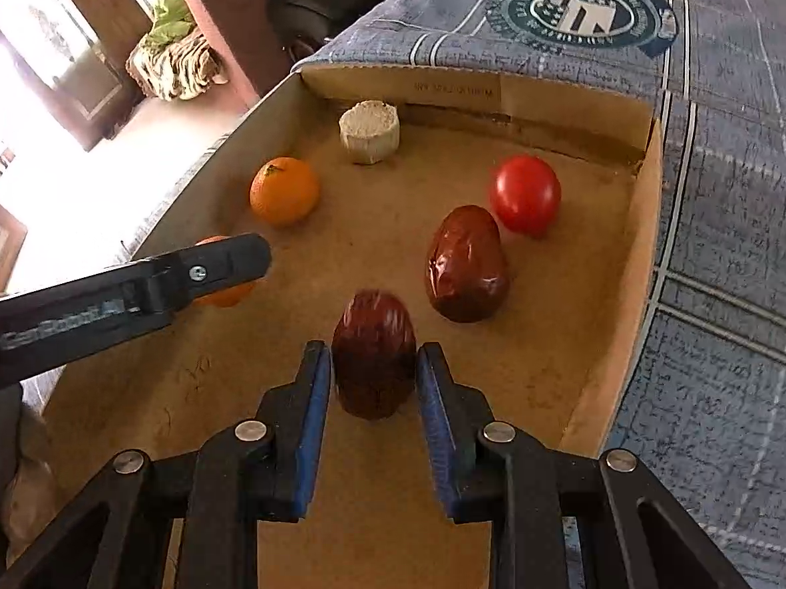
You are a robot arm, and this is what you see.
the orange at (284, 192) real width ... 3.2 centimeters
